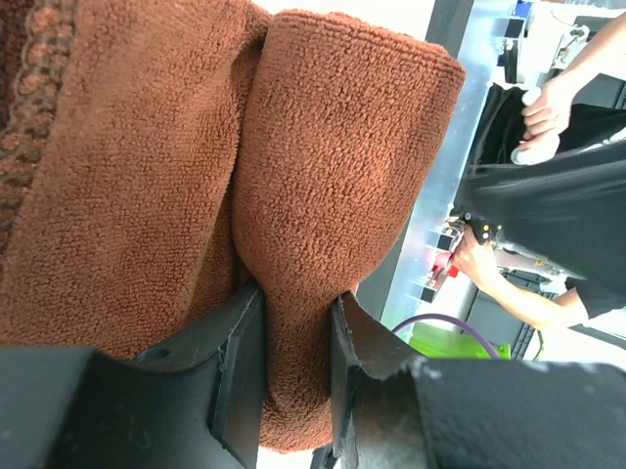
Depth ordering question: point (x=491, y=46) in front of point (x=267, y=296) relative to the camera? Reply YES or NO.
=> NO
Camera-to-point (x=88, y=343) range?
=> 9.9 cm
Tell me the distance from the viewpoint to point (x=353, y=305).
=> 10.8 cm
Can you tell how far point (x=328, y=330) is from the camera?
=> 8.9 cm
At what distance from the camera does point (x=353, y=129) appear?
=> 10.2 cm
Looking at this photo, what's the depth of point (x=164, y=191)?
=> 10.2 cm
